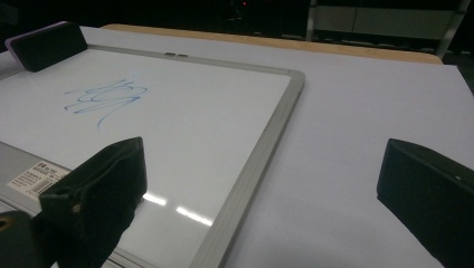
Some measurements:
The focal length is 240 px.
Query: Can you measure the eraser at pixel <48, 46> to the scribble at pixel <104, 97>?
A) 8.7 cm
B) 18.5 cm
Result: B
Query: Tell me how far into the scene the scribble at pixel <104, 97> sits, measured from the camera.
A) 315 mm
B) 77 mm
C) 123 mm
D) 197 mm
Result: A
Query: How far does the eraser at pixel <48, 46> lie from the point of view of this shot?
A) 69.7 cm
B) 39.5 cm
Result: B
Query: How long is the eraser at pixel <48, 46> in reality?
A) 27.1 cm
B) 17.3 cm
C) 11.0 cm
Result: C
